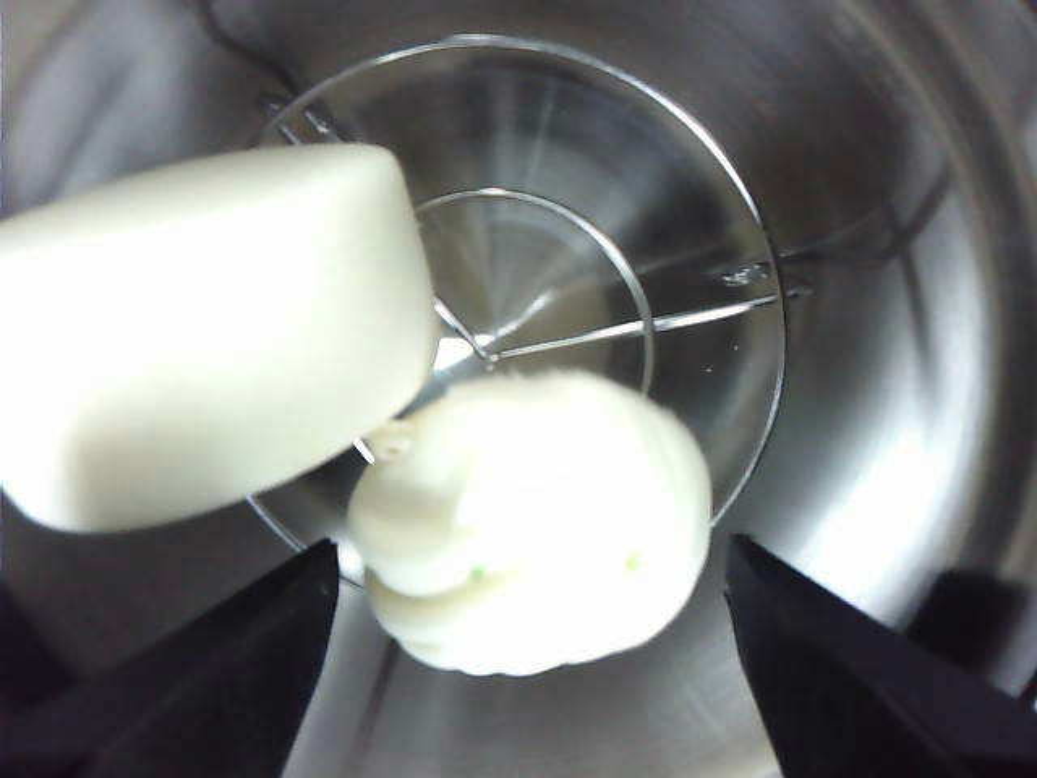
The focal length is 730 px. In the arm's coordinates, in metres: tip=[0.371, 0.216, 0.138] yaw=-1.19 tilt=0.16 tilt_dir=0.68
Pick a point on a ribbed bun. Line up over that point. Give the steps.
Ribbed bun: at (535, 517)
Going straight down, the gripper lands at: (537, 562)
Offset right in the picture ≈ 0.000 m
Offset up in the picture ≈ 0.011 m
Picture right, in the arm's axes = (cos(yaw), sin(yaw)) = (cos(-1.19), sin(-1.19)) = (0.372, -0.928)
Picture up, in the arm's axes = (-sin(yaw), cos(yaw)) = (0.928, 0.372)
Move = offset right × picture right + offset up × picture up = 0.000 × (0.372, -0.928) + 0.011 × (0.928, 0.372) = (0.010, 0.004) m
Goal = tip + move = (0.371, 0.216) + (0.010, 0.004) = (0.381, 0.220) m
Length of the move = √(0.010² + 0.004²) = 0.011 m
Lined up already (within 0.02 m)? 0.011 < 0.02, so yes
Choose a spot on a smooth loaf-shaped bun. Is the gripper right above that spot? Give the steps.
Smooth loaf-shaped bun: at (196, 357)
Going straight down, the gripper lands at: (537, 562)
Offset right in the picture ≈ -0.040 m
Offset up in the picture ≈ 0.040 m
Picture right, in the arm's axes = (cos(yaw), sin(yaw)) = (cos(-1.19), sin(-1.19)) = (0.372, -0.928)
Picture up, in the arm's axes = (-sin(yaw), cos(yaw)) = (0.928, 0.372)
Move = offset right × picture right + offset up × picture up = -0.040 × (0.372, -0.928) + 0.040 × (0.928, 0.372) = (0.022, 0.052) m
Goal = tip + move = (0.371, 0.216) + (0.022, 0.052) = (0.393, 0.268) m
Length of the move = √(0.022² + 0.052²) = 0.056 m
Lined up (within 0.02 m)? 0.056 ≥ 0.02, so no
